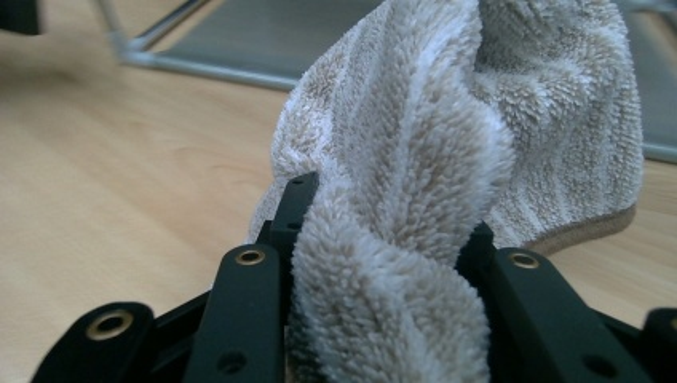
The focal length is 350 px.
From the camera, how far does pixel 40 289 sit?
161 millimetres

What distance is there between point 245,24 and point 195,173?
0.632ft

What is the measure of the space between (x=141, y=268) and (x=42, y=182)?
0.313 ft

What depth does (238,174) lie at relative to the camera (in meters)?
0.210

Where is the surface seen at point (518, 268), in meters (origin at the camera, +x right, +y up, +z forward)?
(0.037, -0.016, 0.072)

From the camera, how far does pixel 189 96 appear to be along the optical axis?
0.260m

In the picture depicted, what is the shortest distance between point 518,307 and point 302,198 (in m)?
0.056

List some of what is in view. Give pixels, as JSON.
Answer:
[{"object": "fluffy beige slipper", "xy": [511, 120]}]

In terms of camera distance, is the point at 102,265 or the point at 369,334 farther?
the point at 102,265

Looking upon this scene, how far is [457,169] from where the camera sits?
7.4cm

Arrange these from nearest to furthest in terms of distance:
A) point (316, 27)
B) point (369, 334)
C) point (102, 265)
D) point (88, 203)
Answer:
point (369, 334), point (102, 265), point (88, 203), point (316, 27)

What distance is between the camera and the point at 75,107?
248 mm

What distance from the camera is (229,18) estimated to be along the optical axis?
1.118ft

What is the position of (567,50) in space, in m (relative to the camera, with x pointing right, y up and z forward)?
(0.080, 0.049, 0.119)

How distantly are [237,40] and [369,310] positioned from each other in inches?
12.19

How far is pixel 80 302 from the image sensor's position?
0.158 m

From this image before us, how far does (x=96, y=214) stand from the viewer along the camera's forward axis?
0.620 feet
